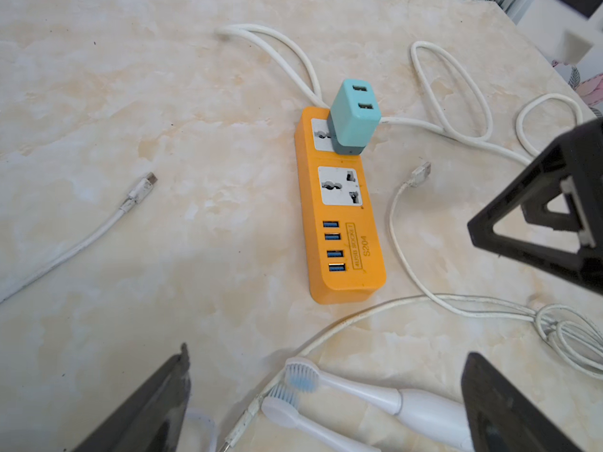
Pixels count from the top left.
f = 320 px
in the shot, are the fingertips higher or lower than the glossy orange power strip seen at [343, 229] The fingertips are lower in the shot.
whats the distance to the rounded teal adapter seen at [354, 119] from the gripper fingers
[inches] The fingertips are 7 in from the rounded teal adapter seen at [354, 119].
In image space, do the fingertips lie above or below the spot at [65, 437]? In the shot, the fingertips are above the spot at [65, 437].
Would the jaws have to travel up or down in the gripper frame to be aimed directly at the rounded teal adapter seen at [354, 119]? For pointing at the rounded teal adapter seen at [354, 119], the required vertical shift in the end effector's frame is up.
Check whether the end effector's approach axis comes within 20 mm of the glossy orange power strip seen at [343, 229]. No
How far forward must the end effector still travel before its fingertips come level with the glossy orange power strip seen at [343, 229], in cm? 14 cm from the fingertips.
